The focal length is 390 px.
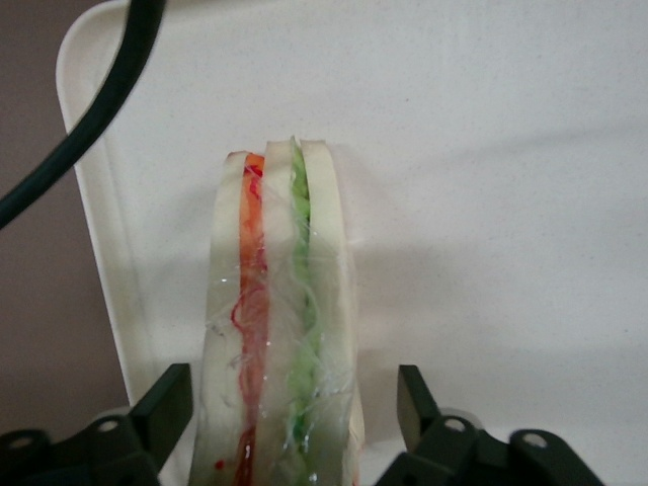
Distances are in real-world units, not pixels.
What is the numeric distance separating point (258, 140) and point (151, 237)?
0.243 ft

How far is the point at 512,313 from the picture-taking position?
0.18 meters

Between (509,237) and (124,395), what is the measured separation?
21.9 cm

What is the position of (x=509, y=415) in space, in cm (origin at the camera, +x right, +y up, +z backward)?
(8.7, -8.0, -18.6)

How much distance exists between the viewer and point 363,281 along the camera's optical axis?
18.6 cm

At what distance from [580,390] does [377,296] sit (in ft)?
0.34

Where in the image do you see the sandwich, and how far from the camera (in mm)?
(278, 335), 126 mm

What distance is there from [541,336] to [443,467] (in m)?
0.12

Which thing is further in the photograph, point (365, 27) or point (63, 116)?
point (63, 116)

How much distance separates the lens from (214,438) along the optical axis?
0.404 ft

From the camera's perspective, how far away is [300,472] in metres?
0.12

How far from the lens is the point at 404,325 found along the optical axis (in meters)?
0.19

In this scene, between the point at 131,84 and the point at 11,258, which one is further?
the point at 11,258

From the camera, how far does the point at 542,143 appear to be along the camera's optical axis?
165 mm

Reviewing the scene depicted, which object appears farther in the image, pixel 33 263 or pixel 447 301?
pixel 33 263

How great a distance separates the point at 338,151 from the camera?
17.8 cm

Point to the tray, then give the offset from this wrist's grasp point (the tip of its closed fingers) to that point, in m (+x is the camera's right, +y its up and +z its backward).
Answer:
(486, 203), offset (0.082, 0.072, -0.009)

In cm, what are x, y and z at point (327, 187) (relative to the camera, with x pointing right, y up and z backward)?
(0.0, 2.2, -14.5)

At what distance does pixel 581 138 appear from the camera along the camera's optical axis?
0.16 meters
